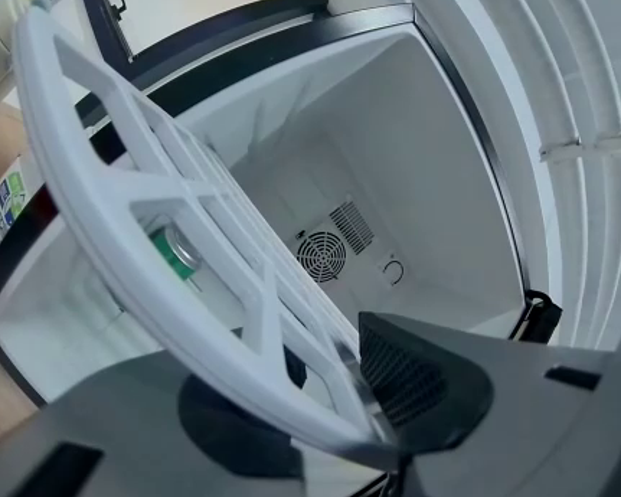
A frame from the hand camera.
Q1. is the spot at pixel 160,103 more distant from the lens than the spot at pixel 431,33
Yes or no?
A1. No.

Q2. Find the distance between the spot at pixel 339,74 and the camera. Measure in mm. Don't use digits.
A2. One hundred thirty-four millimetres.

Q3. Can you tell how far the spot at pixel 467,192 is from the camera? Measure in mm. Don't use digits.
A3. One hundred eighty-nine millimetres.

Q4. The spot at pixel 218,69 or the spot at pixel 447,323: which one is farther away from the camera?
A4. The spot at pixel 447,323.

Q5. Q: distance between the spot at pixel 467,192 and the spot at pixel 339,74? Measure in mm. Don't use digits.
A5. One hundred seventy-four millimetres.

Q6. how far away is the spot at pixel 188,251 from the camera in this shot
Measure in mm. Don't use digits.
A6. Two hundred forty-six millimetres.

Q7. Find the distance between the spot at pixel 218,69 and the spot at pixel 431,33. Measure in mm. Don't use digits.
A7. One hundred eighty-two millimetres.

